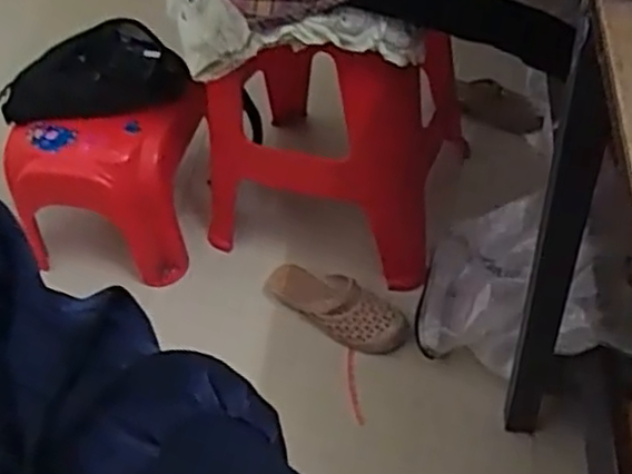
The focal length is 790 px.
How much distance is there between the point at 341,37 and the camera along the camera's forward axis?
0.922 meters

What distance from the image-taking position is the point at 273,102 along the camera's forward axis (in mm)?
1532

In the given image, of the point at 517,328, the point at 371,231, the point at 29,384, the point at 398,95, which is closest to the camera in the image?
the point at 29,384

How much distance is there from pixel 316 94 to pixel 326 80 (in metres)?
0.044

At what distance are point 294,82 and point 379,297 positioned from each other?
1.613ft

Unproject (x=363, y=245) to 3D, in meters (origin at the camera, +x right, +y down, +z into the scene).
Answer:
(0.080, 0.014, 1.331)

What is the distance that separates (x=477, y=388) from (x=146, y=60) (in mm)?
727

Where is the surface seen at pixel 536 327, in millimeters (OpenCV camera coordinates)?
(289, 119, 1023)

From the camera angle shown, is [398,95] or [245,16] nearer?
[245,16]

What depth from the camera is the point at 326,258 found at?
1332 millimetres

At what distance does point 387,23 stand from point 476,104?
60.6 centimetres

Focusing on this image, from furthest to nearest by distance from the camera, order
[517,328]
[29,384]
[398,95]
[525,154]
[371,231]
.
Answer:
1. [525,154]
2. [371,231]
3. [398,95]
4. [517,328]
5. [29,384]

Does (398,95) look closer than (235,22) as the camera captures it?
No

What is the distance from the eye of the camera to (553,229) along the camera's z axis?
103.5cm

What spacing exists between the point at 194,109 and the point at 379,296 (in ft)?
1.379

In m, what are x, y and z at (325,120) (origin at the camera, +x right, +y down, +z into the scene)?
(0.019, -0.229, 1.554)

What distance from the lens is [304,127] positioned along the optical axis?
62.20 inches

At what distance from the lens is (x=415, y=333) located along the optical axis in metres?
1.130

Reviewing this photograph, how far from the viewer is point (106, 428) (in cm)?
27.3

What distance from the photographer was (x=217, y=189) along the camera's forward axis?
4.220 feet

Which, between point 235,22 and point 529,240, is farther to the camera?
point 529,240

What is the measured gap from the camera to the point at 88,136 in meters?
1.213

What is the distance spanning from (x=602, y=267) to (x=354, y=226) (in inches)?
16.85
